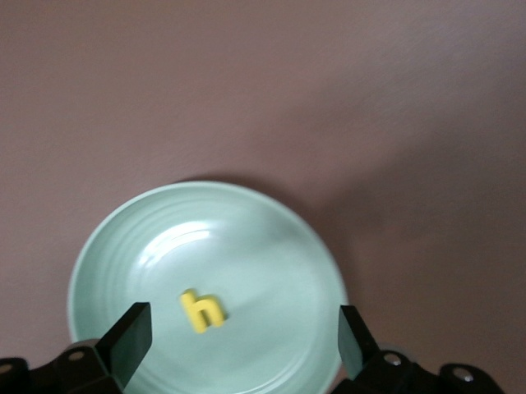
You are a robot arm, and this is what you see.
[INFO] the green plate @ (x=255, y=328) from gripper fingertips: 8.9 cm
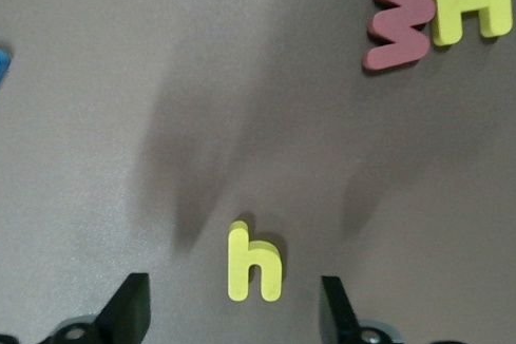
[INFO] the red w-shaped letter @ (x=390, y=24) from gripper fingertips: 12.8 cm
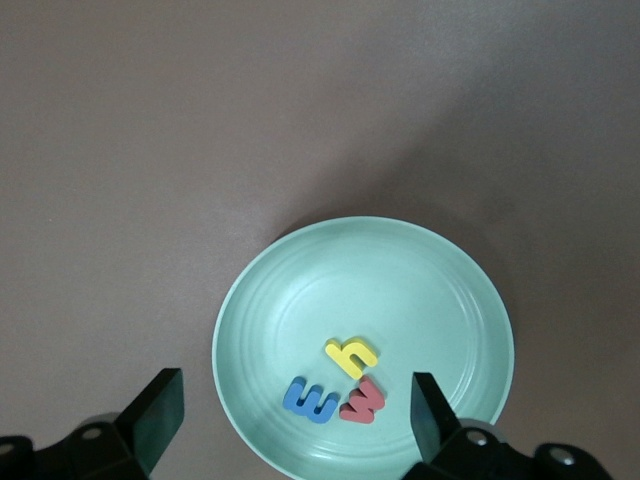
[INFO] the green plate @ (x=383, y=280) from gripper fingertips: 12.2 cm
